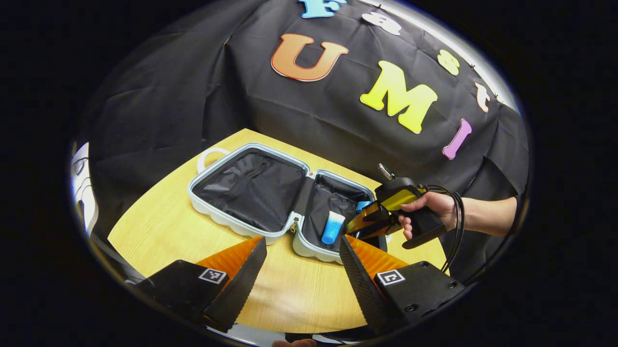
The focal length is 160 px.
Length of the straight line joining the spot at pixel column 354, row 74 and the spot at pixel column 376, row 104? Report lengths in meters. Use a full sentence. The spot at pixel column 354, row 74 and the spot at pixel column 376, row 104 sit about 0.175 m from each other.
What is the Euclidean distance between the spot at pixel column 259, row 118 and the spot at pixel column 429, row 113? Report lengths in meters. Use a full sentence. The actual distance between the spot at pixel column 259, row 118 and the spot at pixel column 429, row 113 is close to 0.822 m.
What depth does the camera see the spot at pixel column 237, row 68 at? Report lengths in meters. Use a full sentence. The photo places the spot at pixel column 237, row 68 at a depth of 0.471 m.
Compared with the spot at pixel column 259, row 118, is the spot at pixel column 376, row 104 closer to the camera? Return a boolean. True
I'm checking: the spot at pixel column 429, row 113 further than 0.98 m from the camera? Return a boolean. False
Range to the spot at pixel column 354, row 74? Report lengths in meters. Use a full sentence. Seen from the camera, the spot at pixel column 354, row 74 lies at a depth of 0.487 m.
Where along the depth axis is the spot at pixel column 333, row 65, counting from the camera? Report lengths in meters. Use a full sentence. The range from the camera to the spot at pixel column 333, row 65 is 0.477 m.
